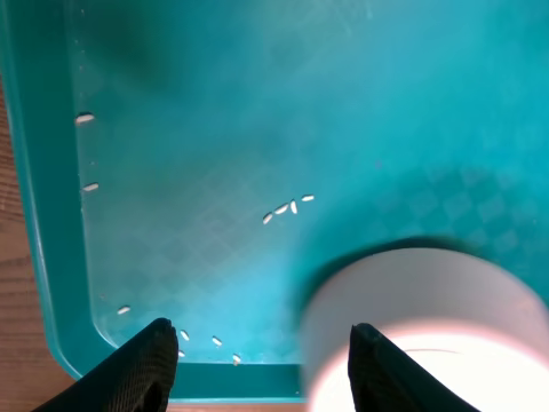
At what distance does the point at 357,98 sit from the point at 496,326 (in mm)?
105

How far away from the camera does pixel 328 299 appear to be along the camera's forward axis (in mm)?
178

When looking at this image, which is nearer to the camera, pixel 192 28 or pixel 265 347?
pixel 192 28

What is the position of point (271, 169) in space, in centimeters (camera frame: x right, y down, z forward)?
(-0.1, -1.5, 15.0)

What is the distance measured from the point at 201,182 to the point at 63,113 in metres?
0.06

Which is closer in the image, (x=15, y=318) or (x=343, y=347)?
(x=343, y=347)

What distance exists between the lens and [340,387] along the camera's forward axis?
5.77 inches

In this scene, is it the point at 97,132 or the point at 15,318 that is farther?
the point at 15,318

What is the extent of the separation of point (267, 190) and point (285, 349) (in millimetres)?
99

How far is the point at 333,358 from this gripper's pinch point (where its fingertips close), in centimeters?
7.0

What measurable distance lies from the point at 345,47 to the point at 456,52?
0.138 ft

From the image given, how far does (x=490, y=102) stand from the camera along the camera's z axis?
148 millimetres

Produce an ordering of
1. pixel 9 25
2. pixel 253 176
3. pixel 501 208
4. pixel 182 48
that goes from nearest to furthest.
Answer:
pixel 9 25 < pixel 182 48 < pixel 253 176 < pixel 501 208

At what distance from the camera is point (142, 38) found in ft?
0.40

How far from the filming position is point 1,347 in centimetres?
18.4

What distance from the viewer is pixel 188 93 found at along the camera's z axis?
0.13 m

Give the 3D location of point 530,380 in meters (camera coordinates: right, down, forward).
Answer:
(0.107, 0.073, 0.156)

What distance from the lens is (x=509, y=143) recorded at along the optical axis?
15.8cm

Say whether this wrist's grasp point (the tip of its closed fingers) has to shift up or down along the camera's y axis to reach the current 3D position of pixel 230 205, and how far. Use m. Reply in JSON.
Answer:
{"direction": "up", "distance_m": 0.034}

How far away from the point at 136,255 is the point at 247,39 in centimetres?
10.1

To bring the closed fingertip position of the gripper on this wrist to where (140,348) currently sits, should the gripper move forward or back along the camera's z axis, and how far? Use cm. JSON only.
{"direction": "back", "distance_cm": 2.1}

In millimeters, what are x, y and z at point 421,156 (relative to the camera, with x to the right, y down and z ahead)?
(61, -21, 156)

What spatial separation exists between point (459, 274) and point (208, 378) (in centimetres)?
13.8

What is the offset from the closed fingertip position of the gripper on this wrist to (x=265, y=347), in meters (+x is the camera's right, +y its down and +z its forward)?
(-0.001, 0.043, 0.106)

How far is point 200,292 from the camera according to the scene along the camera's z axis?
0.18 metres

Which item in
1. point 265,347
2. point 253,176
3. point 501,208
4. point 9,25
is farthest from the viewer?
point 265,347

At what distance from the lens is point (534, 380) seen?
0.511 ft
